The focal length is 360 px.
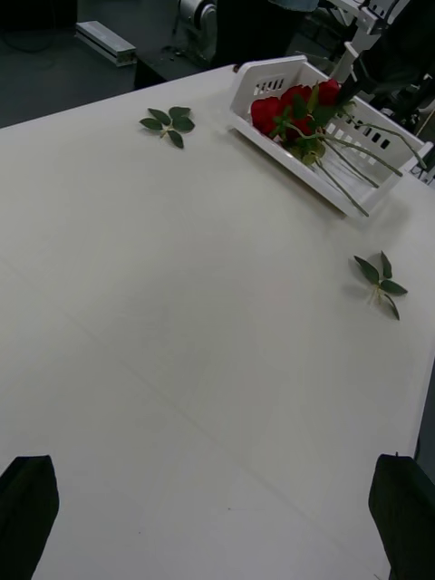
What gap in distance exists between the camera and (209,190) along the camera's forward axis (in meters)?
0.604

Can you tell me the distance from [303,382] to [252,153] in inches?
19.10

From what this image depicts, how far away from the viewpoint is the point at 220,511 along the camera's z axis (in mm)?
325

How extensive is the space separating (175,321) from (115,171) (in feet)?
0.913

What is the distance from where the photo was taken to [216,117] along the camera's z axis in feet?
2.506

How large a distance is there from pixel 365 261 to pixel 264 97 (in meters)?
0.443

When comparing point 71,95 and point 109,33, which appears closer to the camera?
point 71,95

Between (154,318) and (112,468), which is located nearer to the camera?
(112,468)

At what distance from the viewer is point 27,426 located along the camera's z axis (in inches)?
12.45

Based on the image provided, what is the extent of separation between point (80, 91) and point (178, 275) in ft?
6.870

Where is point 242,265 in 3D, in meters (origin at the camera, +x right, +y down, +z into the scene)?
(0.039, -0.037, 0.524)

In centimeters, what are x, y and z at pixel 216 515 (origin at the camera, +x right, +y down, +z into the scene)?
(0.0, 20.6, 32.3)

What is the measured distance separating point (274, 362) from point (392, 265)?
1.161 ft

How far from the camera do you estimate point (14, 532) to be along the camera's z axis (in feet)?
0.256

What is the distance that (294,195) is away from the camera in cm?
67.9

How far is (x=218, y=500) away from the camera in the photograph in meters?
0.330

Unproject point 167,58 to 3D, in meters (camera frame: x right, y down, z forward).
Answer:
(-0.306, -1.470, 2.227)

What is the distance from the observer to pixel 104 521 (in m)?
0.294

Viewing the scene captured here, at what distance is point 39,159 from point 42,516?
53.8 centimetres

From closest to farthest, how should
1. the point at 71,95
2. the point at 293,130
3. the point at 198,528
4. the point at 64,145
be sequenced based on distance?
1. the point at 198,528
2. the point at 64,145
3. the point at 293,130
4. the point at 71,95

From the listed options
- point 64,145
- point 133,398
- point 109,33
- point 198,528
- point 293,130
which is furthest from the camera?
point 109,33

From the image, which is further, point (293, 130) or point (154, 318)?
point (293, 130)

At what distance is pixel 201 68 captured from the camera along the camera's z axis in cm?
227.0
